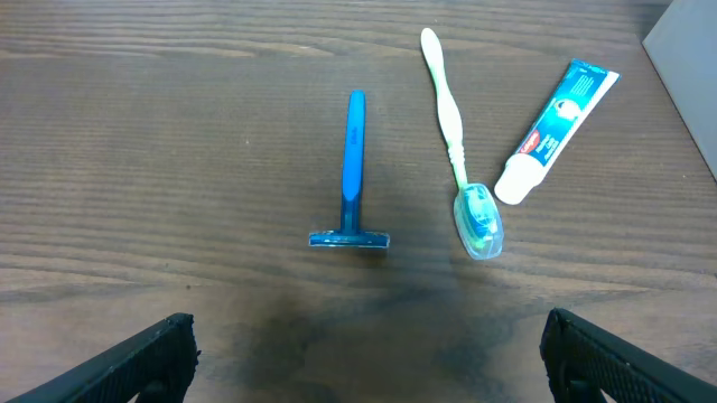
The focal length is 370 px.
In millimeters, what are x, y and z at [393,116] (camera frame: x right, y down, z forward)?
(22, -58, 246)

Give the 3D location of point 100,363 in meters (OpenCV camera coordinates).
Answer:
(-0.048, 0.030, 0.067)

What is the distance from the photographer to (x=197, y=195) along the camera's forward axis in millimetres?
218

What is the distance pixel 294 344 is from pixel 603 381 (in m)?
0.14

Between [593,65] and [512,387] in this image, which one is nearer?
[512,387]

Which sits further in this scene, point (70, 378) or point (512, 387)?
point (512, 387)

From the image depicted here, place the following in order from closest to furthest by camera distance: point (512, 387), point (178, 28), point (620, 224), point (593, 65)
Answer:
point (512, 387) < point (620, 224) < point (593, 65) < point (178, 28)

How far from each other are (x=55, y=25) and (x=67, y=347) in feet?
0.92

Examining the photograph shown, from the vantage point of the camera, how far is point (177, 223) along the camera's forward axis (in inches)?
8.21

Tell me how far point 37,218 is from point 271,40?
7.79 inches

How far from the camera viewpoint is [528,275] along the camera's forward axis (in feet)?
0.62

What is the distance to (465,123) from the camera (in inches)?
9.52

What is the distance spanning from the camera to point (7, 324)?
18.2cm

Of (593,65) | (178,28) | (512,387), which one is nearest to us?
(512,387)

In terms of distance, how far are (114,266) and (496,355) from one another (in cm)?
20.3

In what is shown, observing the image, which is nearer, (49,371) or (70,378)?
(70,378)

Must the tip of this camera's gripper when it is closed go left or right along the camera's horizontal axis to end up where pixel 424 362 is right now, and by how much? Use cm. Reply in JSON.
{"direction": "right", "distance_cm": 3.1}

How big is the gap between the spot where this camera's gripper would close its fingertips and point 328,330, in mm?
89

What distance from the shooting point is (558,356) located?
0.09 meters

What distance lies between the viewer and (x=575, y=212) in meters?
0.21

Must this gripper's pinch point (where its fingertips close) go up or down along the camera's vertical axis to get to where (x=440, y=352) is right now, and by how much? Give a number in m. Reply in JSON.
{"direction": "down", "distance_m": 0.038}

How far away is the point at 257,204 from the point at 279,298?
59 millimetres

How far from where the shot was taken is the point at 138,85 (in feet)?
0.87

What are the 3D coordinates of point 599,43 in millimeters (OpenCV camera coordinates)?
(187, -125, 281)

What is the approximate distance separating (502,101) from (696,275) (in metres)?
0.15

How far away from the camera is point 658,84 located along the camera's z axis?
25.6 centimetres

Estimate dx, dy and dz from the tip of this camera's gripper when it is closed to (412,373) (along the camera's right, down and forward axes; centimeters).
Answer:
(2.5, 4.6, 7.2)
